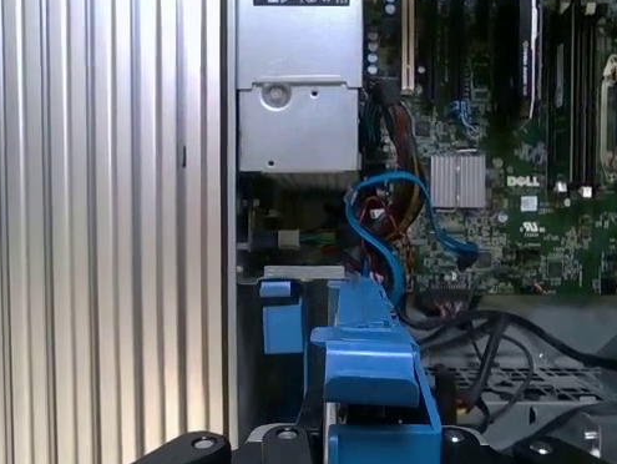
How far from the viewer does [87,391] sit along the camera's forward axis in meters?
0.43

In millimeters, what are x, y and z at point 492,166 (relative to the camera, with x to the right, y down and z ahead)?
(150, -53, 399)

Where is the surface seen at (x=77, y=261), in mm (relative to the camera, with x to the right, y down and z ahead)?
(-200, 26, 430)

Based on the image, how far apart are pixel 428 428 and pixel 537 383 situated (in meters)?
0.30

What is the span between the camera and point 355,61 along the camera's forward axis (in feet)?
0.85

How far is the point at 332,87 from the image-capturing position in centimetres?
26.1

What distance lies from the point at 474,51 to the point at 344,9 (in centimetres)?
18.2

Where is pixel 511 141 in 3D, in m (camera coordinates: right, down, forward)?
(0.165, -0.073, 0.399)

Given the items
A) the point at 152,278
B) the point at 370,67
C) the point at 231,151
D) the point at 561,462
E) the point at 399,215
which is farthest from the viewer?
the point at 152,278

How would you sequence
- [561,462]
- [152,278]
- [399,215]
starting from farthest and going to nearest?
1. [152,278]
2. [399,215]
3. [561,462]

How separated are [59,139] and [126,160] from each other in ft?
0.20

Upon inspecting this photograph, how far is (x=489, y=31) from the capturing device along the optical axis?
0.40 meters

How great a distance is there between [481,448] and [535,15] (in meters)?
0.32

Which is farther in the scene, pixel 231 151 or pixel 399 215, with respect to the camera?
pixel 399 215

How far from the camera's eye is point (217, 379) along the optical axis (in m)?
0.42

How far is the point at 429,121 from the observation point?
1.313 feet

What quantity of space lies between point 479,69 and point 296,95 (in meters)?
0.21

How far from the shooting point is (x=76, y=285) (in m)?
0.43

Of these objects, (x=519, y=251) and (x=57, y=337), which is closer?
(x=519, y=251)

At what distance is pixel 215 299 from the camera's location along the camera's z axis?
1.399 feet

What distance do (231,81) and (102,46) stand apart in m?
0.23

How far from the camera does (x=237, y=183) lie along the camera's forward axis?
26.4 cm

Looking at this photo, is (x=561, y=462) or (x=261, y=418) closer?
(x=561, y=462)
